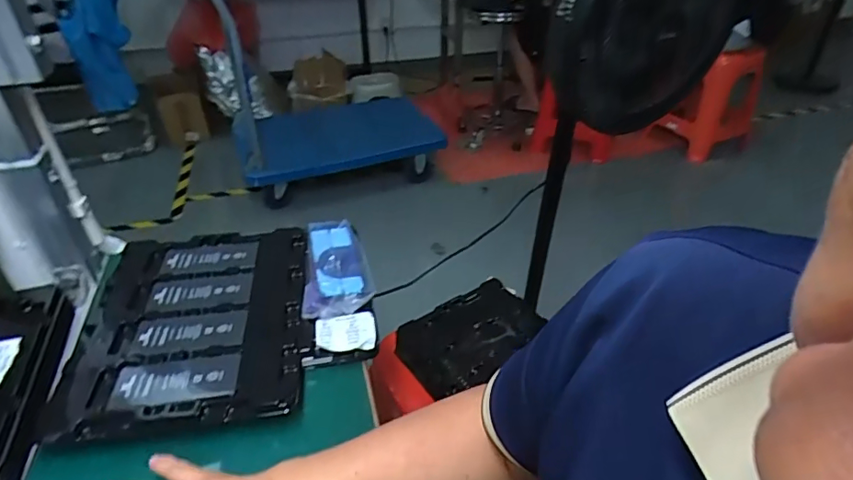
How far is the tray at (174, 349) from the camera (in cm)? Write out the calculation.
Opposite edges: (47, 404), (301, 404)
True span ≈ 27.6 cm
Span in pixels = 301 - 47 = 254 px
Focal length ≈ 520 px
Depth = focal length × true span / span in pixels = 520 × 27.6 / 254 = 56.5 cm
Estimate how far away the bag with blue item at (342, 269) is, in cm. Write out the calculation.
Opposite edges: (337, 221), (337, 316)
True span ≈ 11.0 cm
Span in pixels = 316 - 221 = 95 px
Depth = focal length × true span / span in pixels = 520 × 11.0 / 95 = 60.2 cm
